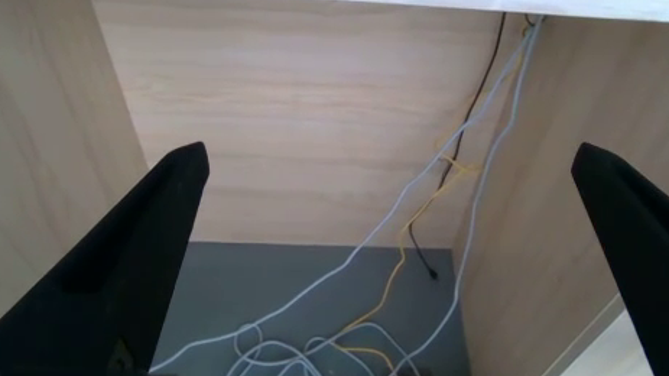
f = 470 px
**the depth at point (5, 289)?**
Estimated at 2.3 feet.

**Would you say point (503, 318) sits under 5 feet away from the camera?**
yep

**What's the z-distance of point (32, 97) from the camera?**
I'd estimate 2.3 feet.

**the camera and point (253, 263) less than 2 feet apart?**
nope

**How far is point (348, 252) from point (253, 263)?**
Around 0.8 feet.

